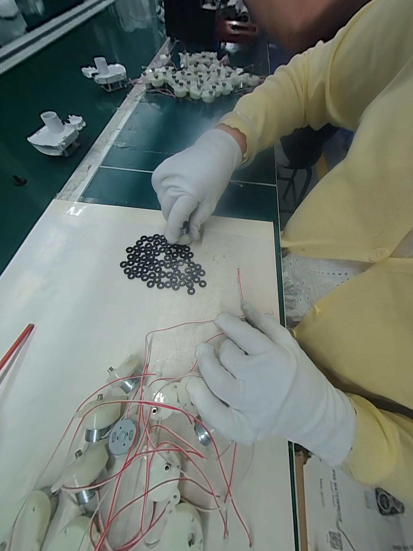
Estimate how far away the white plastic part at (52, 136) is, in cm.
36.4
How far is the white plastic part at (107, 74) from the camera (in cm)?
49.3
